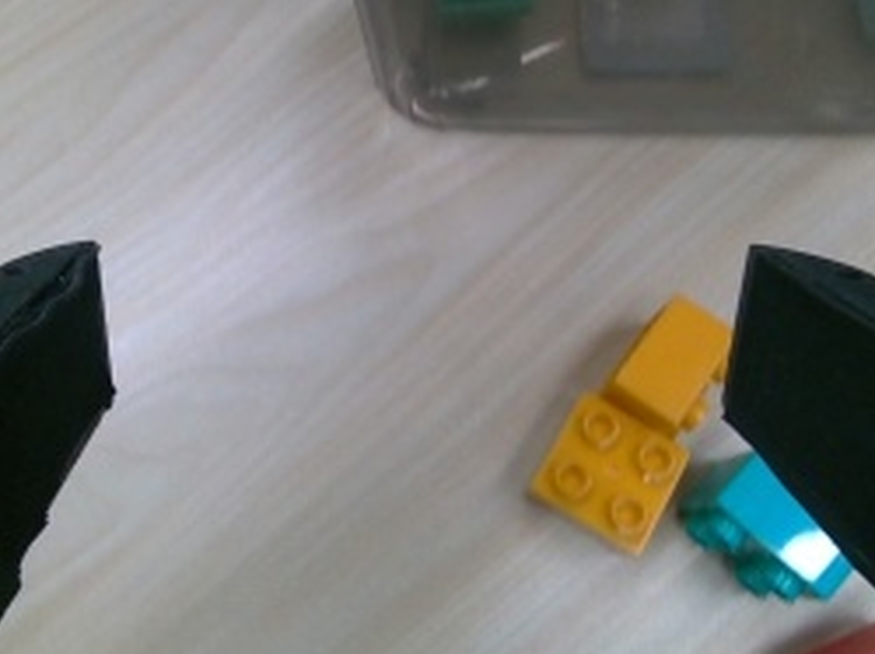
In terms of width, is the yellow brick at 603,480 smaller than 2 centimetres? no
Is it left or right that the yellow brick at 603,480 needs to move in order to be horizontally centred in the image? left
